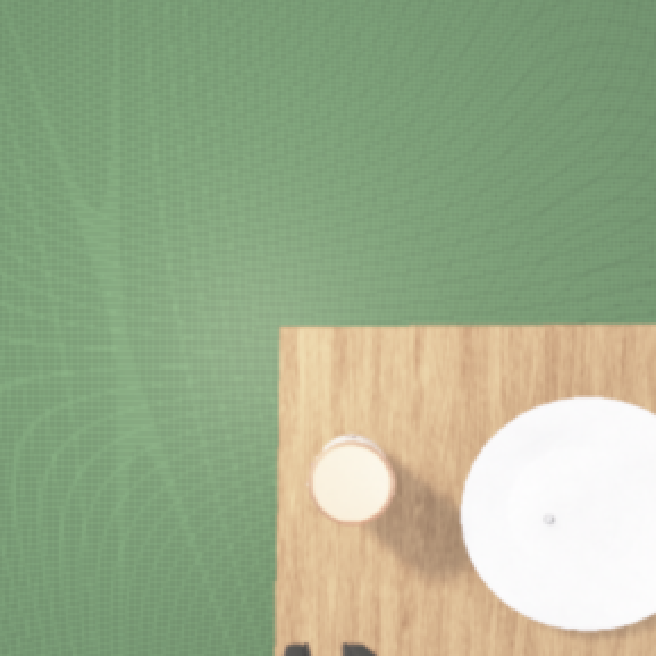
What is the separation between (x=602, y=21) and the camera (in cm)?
149.5

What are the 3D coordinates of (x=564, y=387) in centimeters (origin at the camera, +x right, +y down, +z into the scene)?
(21.2, 6.4, 54.6)

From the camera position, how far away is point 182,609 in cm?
131.1

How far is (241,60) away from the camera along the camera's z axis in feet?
5.01

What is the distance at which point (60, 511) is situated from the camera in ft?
4.48

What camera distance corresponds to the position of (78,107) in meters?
1.53

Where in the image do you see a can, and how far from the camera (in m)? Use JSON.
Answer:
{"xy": [350, 482], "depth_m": 0.421}

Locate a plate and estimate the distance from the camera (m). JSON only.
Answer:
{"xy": [600, 507], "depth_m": 0.523}

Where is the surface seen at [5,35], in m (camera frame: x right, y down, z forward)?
(-0.844, -0.723, 1.572)

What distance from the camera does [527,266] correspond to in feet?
4.64

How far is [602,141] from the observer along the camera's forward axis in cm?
145.2

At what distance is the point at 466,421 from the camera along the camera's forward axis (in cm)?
54.5
